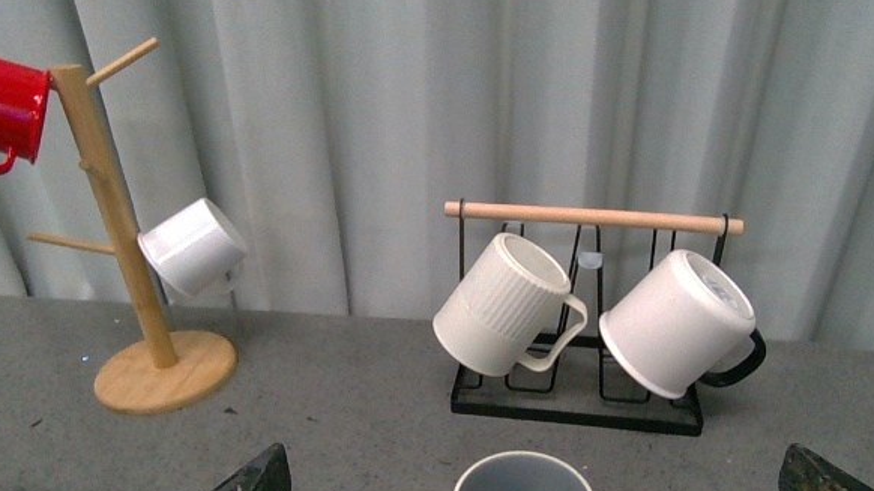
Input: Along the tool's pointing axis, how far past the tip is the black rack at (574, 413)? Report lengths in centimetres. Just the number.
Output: 34.3
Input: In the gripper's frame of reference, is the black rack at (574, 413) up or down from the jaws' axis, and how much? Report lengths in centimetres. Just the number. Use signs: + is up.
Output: -26.2
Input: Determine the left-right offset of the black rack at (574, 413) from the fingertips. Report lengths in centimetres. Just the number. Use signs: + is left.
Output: -7.9
